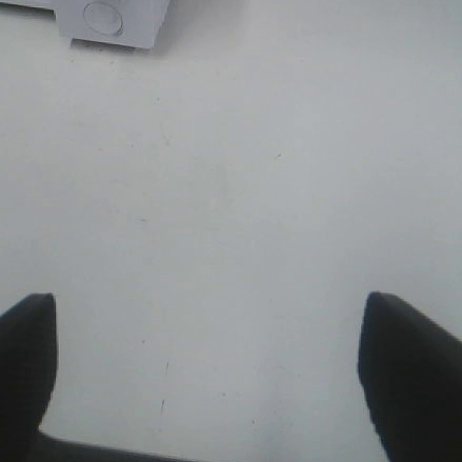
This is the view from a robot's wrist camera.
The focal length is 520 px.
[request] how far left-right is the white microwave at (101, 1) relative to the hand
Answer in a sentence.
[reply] The sideways correction needed to align the end effector with the white microwave at (101, 1) is 3.5 inches left.
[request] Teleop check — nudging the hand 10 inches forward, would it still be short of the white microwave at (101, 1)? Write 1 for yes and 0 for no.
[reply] 1
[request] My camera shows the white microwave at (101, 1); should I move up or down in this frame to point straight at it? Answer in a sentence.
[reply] In this camera frame, the fingers aim at the white microwave at (101, 1) once they move up.
